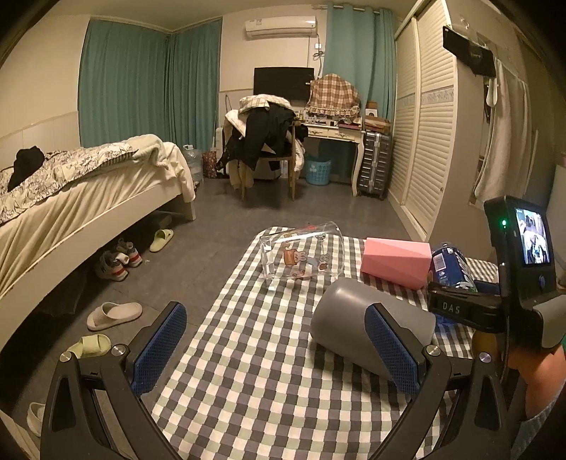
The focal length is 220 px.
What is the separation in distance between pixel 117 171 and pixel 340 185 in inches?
90.58

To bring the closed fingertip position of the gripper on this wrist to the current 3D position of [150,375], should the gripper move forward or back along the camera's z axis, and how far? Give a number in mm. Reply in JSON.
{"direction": "back", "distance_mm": 68}

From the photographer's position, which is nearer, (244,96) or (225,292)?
(225,292)

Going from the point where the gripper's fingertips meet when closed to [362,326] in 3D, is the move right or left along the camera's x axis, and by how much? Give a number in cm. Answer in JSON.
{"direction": "right", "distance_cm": 6.9}

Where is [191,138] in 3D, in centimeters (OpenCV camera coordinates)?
(-127.0, -157.2, 288.3)

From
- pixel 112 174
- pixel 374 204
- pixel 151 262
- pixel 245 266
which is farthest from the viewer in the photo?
pixel 374 204

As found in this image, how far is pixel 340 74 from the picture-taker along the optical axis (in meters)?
1.911

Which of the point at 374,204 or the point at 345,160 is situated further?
the point at 345,160

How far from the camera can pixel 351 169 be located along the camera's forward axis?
93.08 inches

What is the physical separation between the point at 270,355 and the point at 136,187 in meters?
1.155

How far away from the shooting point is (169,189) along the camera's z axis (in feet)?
4.064

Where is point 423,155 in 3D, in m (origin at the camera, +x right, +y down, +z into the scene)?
(1.167, -0.678, 1.323)

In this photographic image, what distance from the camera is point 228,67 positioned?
2.197 meters

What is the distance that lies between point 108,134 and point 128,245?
1.933 m

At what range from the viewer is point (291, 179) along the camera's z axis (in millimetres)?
1898

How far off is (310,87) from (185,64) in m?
2.007

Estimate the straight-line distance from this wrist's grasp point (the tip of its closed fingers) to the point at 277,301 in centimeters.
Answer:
12.1

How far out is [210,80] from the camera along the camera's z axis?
236.6 centimetres

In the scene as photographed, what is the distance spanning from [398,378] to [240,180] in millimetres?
2004

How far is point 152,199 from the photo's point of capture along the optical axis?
1.107 metres

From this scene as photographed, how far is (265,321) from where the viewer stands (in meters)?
0.221

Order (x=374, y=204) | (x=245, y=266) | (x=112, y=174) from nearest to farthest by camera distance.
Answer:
(x=245, y=266) < (x=112, y=174) < (x=374, y=204)

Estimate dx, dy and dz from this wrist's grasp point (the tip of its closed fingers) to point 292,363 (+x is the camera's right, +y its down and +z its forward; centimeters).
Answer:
(1.6, 7.8, 4.9)

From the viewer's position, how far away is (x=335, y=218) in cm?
170.5

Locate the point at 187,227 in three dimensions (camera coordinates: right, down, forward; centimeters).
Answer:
(-63.0, -10.4, 148.6)

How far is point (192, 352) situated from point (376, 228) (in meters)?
1.684

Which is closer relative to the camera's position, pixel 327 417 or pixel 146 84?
pixel 327 417
